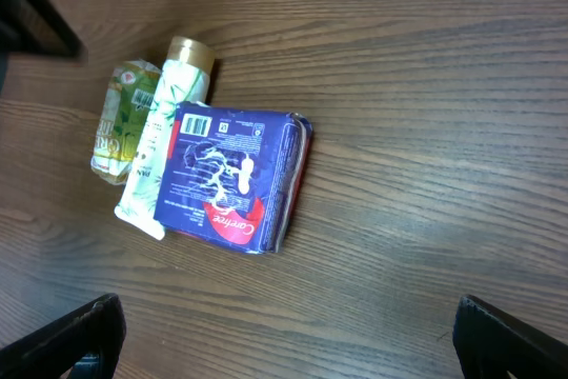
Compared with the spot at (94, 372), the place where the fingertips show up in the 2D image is higher.
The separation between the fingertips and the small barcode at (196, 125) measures 24.9 centimeters.
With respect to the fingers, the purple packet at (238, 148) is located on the left.
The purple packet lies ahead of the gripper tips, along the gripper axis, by 20.8 centimeters.
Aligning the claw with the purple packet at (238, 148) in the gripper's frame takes 4.3 centimeters to the left and 2.0 centimeters down.
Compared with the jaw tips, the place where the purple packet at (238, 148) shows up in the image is higher.
